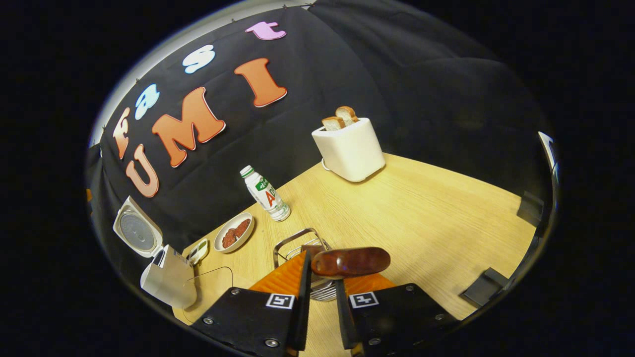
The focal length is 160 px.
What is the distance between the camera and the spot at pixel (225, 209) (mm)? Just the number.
727
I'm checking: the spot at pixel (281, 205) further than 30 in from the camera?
no
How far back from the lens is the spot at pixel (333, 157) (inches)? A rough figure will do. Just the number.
17
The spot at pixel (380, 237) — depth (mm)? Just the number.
248
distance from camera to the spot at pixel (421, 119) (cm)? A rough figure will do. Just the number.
59
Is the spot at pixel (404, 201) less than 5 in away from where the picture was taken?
no
